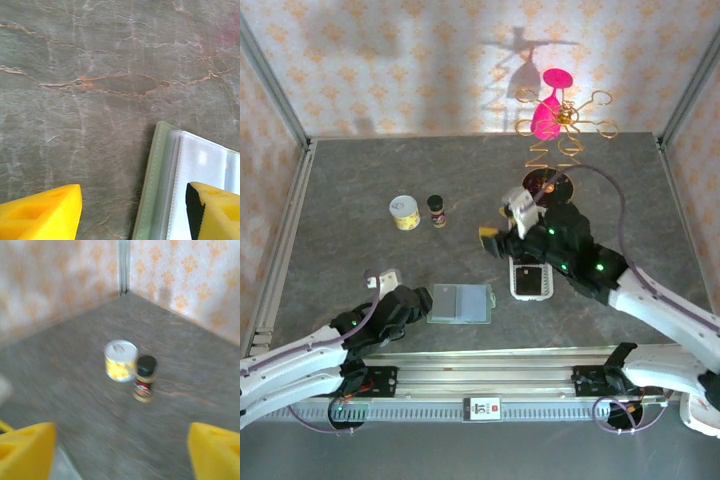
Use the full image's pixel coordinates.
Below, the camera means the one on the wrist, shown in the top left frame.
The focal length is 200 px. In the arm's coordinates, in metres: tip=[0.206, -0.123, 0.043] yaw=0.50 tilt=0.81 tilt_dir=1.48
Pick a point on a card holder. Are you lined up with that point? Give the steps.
Card holder: pixel (153, 170)
Spot straight below the gripper: (105, 185)
Gap right in the picture: about 0.033 m
Gap up in the picture: about 0.009 m
Picture right, in the arm's axes = (cos(yaw), sin(yaw)) = (cos(0.50), sin(0.50)) = (0.878, 0.479)
Picture up, in the arm's axes = (-sin(yaw), cos(yaw)) = (-0.479, 0.878)
Move = gap right * picture right + gap up * picture up = 0.033 * (0.878, 0.479) + 0.009 * (-0.479, 0.878) = (0.025, 0.024) m
Target = tip + move = (0.206, -0.123) + (0.025, 0.024) = (0.231, -0.099) m
Length of the move = sqrt(0.025^2 + 0.024^2) = 0.035 m
Lined up (within 0.02 m)? 0.035 >= 0.02, so no
